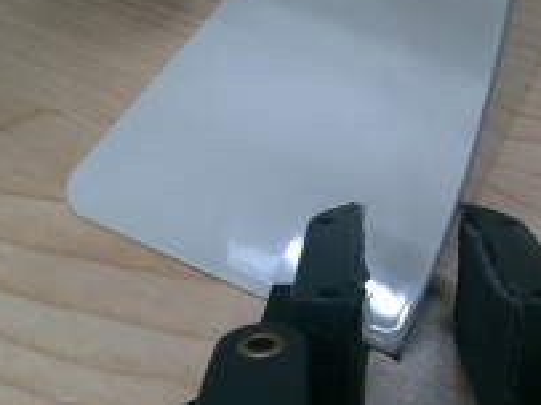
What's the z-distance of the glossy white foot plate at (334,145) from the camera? approximately 13.4 centimetres
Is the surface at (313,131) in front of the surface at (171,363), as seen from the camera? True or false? false
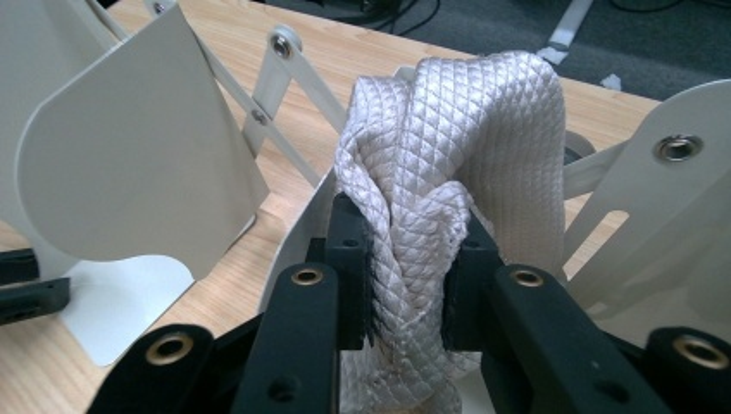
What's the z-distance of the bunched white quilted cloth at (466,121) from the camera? approximately 8.3 centimetres
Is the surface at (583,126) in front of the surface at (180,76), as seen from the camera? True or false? false
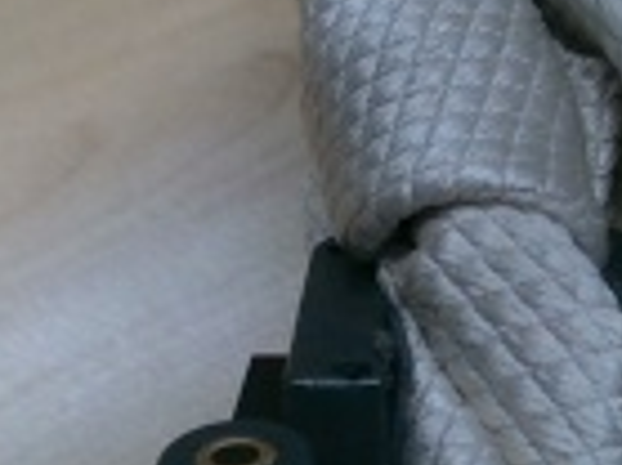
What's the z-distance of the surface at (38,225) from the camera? approximately 18.1 centimetres
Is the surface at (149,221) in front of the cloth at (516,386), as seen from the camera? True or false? false
